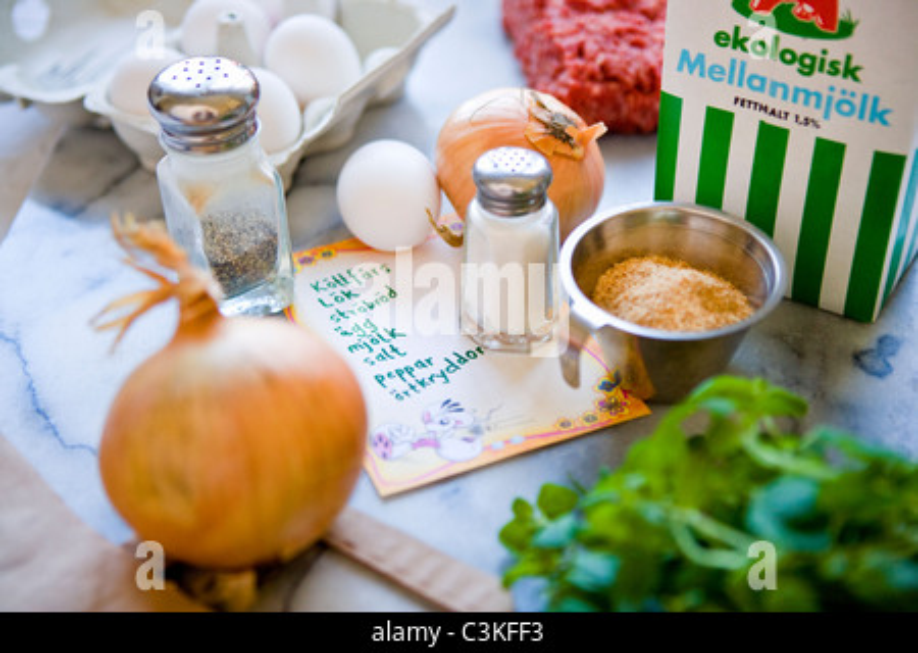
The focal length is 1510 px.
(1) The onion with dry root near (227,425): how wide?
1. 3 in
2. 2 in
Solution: 1
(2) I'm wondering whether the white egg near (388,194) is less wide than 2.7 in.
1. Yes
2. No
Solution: 1
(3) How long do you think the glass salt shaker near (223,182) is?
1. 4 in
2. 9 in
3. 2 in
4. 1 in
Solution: 1
